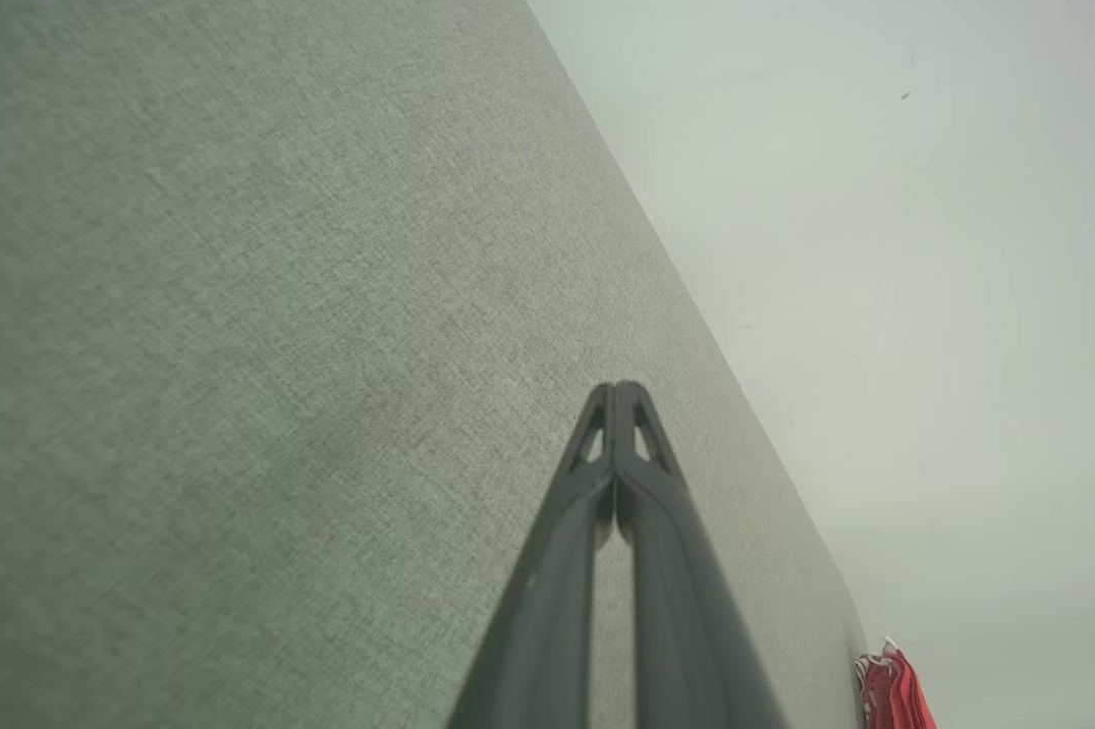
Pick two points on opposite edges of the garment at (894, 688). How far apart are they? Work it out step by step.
Physical size ≈ 6.6 cm
Edges: (861, 701), (918, 680)
Size in pixels = √((918 − 861)² + (701 − 680)²) = 61 px
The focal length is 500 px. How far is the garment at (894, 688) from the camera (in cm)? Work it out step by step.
Depth = focal length × physical size / size in pixels = 500 × 6.6 / 61 = 54.1 cm
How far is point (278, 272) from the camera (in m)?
0.148
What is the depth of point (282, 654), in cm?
12.3
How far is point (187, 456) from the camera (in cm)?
11.8
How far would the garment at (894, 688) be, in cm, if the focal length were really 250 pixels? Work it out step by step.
Depth = focal length × physical size / size in pixels = 250 × 6.6 / 61 = 27.0 cm
